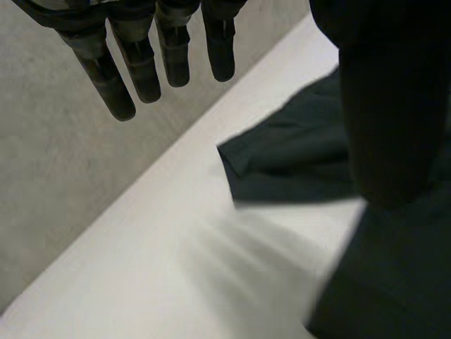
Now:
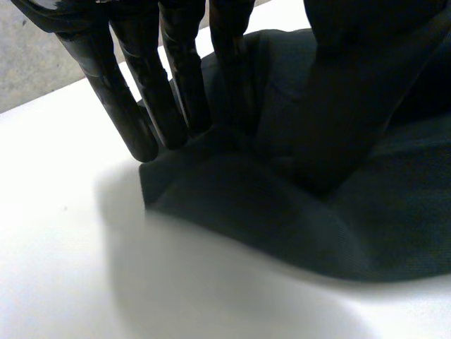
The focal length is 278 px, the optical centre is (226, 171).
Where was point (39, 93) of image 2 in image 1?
[107, 205]
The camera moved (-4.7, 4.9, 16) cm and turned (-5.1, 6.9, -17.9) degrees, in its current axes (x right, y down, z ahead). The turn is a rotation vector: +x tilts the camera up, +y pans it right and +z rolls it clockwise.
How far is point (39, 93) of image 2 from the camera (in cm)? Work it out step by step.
Match in image 1: (107, 205)
Lens distortion: small
Without the rotation = (107, 205) rotated by (5.1, -6.9, 17.9) degrees = (64, 136)
Disparity in y = 136 - 93 = 43 px
Pixels from centre = 136 - 171 = -35 px
Depth = (focal length * move down - pixels from centre * move ahead) / disparity = (278 * 4.9 - (-35) * 16) / 43 = (1362.2 - (-560)) / 43 = 1922.2 / 43 = 44.7 cm
